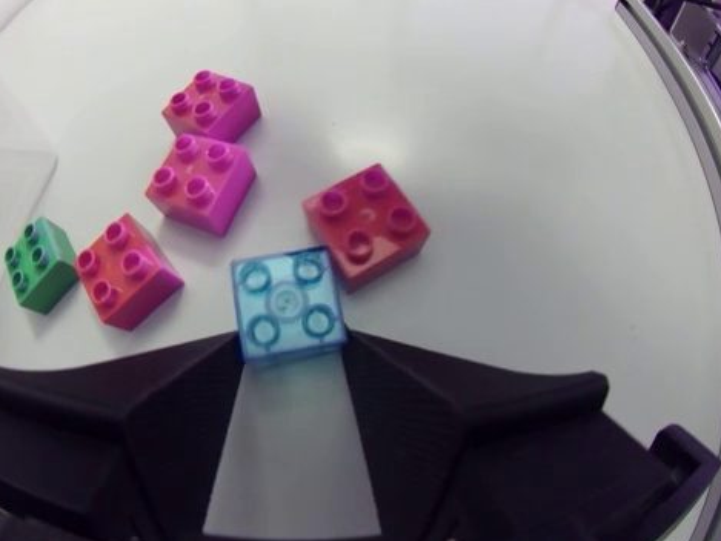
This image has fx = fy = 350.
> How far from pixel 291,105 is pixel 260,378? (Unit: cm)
It comes to 12.3 cm.
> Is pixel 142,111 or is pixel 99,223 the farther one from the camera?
That would be pixel 142,111.
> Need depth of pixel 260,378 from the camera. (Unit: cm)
Estimated at 11.4 cm.
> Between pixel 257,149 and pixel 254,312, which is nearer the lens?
Pixel 254,312 is the nearer one.
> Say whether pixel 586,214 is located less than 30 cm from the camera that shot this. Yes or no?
yes
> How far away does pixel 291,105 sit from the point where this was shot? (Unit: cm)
Close to 15.1 cm.
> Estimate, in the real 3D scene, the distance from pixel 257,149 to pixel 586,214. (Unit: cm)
That's roughly 15.8 cm.
